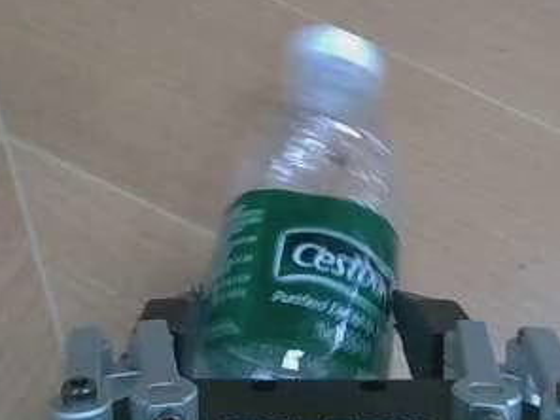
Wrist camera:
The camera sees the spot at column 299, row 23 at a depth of 37 cm.
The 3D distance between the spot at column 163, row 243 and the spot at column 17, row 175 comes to 6 cm.
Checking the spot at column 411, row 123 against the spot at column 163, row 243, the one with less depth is the spot at column 163, row 243.
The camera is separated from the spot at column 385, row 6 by 39 cm.
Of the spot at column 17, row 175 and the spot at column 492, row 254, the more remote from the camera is the spot at column 492, row 254.
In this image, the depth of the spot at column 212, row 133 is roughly 31 cm.
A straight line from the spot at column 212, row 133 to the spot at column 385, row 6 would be 14 cm long.
